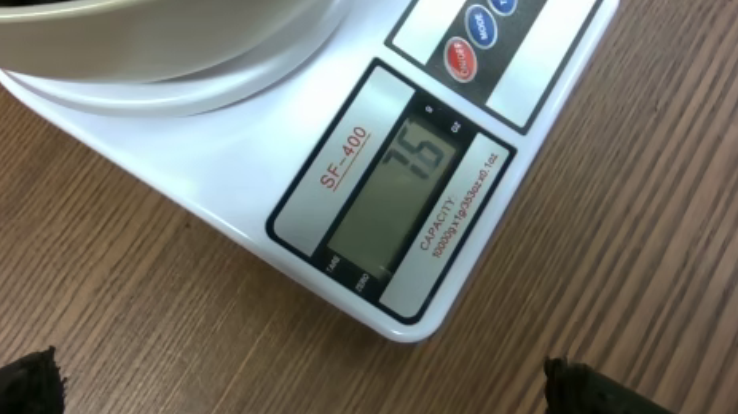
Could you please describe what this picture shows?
A white digital kitchen scale with a pale bowl-like container on it sits on a brown wood-grain surface, with dark gripper tips at the lower edges of the view.

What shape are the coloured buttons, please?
Oval

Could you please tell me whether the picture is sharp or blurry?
The picture is a little soft, but the larger printed text is still readable.

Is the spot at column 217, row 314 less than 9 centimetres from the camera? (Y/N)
N

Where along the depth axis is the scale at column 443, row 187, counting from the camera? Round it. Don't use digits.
seventeen centimetres

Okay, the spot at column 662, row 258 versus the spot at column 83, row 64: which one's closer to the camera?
the spot at column 83, row 64

